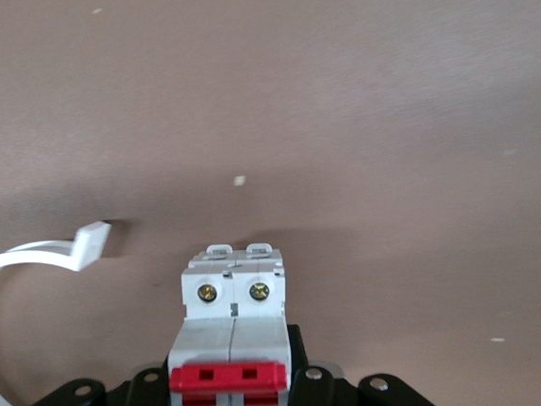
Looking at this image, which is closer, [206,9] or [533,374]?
[206,9]

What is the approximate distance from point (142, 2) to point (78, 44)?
0.04 meters

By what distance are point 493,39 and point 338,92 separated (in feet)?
0.24

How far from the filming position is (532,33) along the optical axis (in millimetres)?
169

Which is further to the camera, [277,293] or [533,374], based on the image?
[533,374]

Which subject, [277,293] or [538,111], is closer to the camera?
[277,293]

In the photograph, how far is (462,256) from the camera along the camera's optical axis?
0.19m

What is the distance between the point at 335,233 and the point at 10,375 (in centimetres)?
20.0

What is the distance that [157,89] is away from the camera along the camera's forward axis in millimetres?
177

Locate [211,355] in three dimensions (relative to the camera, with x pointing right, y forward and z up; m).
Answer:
(-0.018, 0.110, -0.046)

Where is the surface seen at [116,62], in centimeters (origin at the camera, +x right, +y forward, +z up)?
(-7.4, 17.6, 6.8)

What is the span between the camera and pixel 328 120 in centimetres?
17.8

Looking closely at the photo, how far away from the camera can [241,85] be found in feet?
0.58

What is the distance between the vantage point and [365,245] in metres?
0.19

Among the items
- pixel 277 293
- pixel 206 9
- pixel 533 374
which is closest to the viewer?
pixel 277 293

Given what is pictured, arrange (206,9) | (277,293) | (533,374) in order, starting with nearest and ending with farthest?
(277,293)
(206,9)
(533,374)

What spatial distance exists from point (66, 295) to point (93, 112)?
0.10m

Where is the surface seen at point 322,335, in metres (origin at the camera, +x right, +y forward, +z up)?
(0.028, 0.195, -0.071)

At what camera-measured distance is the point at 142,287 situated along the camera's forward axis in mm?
193

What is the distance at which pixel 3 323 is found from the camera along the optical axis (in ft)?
0.65

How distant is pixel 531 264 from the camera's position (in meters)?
0.19

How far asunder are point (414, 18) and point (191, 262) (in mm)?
147

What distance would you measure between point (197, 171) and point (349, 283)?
3.80 inches
